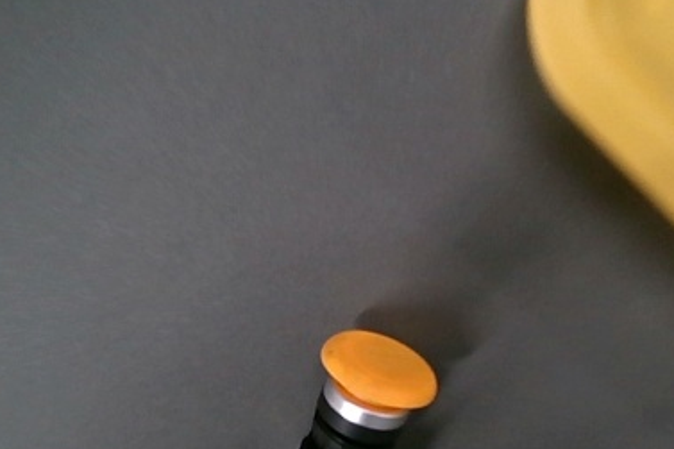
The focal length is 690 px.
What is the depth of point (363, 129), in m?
0.213
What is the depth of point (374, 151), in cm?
21.5
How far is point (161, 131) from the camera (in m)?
0.217
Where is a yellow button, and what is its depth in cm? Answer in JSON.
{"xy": [381, 374], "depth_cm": 21.3}
